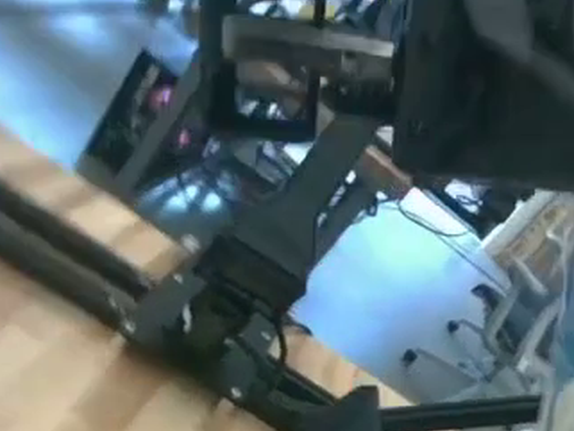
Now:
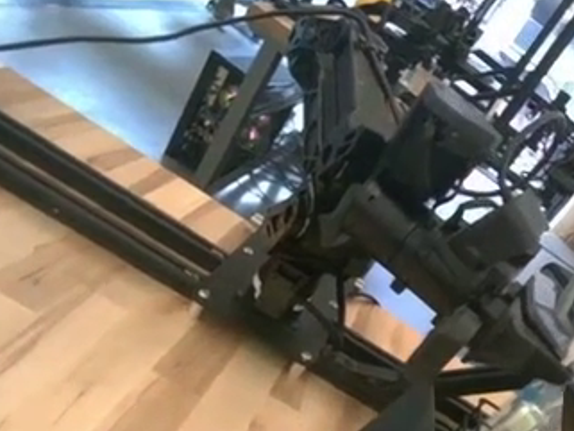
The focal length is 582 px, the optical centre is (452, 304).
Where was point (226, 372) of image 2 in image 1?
[150, 408]
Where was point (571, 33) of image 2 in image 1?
hidden
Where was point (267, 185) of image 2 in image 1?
[195, 190]
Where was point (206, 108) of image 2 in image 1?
[134, 107]
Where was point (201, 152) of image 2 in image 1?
[125, 154]
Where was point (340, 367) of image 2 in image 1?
[271, 403]
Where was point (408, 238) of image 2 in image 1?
moved
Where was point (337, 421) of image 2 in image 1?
out of view
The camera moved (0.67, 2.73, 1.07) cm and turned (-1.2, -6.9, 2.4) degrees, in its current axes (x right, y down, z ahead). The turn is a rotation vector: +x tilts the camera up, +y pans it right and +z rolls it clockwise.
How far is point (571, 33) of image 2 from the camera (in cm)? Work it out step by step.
Same point in image 1: hidden, so can't triangulate
Depth ≈ 347.1 cm
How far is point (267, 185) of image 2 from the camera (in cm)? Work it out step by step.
Same point in image 1: (195, 190)
Lens distortion: small
Without the rotation = (195, 190) rotated by (1.2, 6.9, -2.4) degrees = (270, 192)
Shift in y = 192 - 185 = 7 px, too small to triangulate
Depth ≈ 227.9 cm
